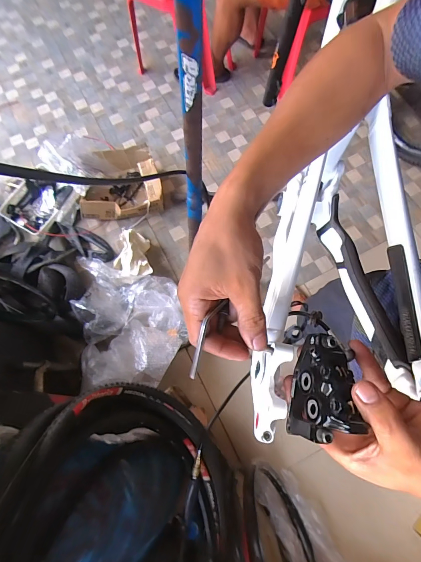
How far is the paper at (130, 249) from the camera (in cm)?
136.9
